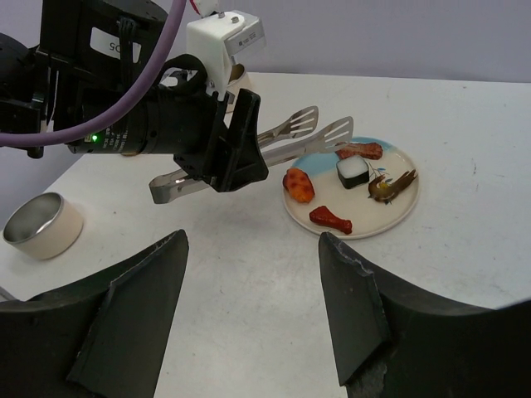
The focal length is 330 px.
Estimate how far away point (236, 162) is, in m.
0.315
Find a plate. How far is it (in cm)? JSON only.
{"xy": [371, 217], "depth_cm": 46.1}
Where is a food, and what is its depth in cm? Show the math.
Pixel: (321, 215)
Edge pixels: (312, 211), (352, 230)
Apparent span = sqrt((352 - 312)**2 + (230 - 211)**2) = 44 px
Actual span ~ 6.1 cm
Depth = focal length * actual span / apparent span = 330 * 6.1 / 44 = 45.7 cm
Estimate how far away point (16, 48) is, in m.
0.228
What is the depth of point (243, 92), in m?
0.293
